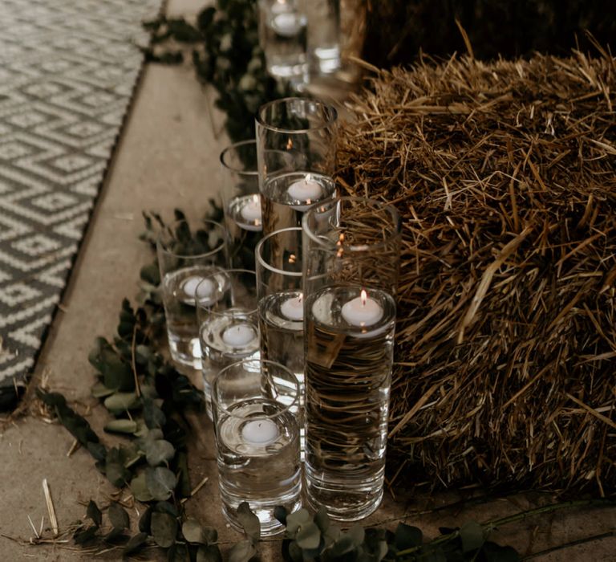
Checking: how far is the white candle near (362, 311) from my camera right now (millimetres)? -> It's roughly 1073 mm from the lens.
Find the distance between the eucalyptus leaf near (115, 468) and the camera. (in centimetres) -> About 123.6 cm.
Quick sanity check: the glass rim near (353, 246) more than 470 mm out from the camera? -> Yes
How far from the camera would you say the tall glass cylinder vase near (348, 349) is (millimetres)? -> Approximately 1073 mm.
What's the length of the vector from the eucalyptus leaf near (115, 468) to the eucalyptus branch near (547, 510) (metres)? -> About 0.443 m, straight-line.
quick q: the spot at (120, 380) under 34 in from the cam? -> No
